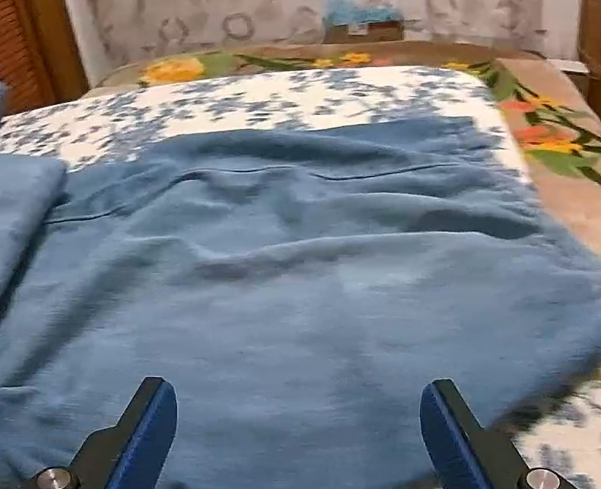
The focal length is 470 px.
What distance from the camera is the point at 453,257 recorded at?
8.20 inches

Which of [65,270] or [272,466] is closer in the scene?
[272,466]

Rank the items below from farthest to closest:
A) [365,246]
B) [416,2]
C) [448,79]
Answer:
[416,2], [448,79], [365,246]

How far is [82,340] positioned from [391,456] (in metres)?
0.14

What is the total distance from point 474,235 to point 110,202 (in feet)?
0.67

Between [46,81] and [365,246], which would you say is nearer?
[365,246]

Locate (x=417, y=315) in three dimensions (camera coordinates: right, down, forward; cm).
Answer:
(4.6, 2.8, 18.6)

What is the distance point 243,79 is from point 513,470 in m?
0.41

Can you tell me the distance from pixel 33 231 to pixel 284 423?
0.19 meters

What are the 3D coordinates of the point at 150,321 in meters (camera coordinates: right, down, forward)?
(-0.065, 0.033, 0.202)

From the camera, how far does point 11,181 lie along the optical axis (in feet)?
0.88

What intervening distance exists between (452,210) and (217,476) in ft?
0.54

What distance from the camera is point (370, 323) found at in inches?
7.32

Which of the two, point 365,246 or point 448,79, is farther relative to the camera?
point 448,79

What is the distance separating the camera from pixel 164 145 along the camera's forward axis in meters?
0.31

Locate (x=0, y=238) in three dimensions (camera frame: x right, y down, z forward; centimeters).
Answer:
(-16.8, -0.6, 23.8)

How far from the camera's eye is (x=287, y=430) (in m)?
0.16

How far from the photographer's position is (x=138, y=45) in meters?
2.17

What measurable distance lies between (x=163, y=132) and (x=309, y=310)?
0.728 feet

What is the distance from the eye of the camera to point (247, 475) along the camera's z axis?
145 mm

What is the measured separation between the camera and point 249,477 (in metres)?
0.14

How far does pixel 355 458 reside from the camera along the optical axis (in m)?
0.15

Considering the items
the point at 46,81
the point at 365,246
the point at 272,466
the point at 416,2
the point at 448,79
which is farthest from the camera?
the point at 416,2
